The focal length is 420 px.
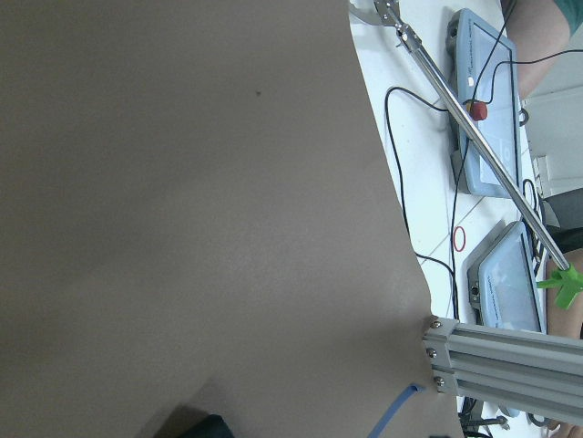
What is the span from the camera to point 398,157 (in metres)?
0.571

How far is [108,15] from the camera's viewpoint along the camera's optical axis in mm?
208

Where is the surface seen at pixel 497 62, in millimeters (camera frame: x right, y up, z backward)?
(362, 279, -744)

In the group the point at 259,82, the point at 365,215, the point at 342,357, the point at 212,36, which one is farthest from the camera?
the point at 365,215

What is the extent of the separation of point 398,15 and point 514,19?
0.517m

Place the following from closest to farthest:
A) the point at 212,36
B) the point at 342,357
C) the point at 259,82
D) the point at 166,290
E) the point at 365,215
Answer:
the point at 166,290
the point at 212,36
the point at 259,82
the point at 342,357
the point at 365,215

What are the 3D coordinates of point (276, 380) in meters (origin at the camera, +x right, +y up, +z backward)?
(-0.010, -0.101, -0.272)

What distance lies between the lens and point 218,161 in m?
0.250

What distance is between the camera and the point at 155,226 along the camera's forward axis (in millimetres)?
221

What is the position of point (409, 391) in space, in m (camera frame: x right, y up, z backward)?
(0.105, -0.151, -0.378)

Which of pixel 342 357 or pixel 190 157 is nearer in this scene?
pixel 190 157

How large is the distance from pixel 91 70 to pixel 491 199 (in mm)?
738

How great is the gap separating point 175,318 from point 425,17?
0.599m

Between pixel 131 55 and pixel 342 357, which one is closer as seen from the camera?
pixel 131 55

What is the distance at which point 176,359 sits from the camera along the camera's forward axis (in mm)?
226

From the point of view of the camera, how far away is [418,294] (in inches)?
15.51

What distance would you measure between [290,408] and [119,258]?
5.93 inches

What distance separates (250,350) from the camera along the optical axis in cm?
25.8

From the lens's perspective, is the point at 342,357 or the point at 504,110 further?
the point at 504,110

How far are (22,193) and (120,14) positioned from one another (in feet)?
0.334

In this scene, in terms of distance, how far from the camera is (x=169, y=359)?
0.223 metres

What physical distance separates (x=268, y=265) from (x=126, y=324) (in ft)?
0.312

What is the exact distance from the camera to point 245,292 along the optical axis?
0.851ft
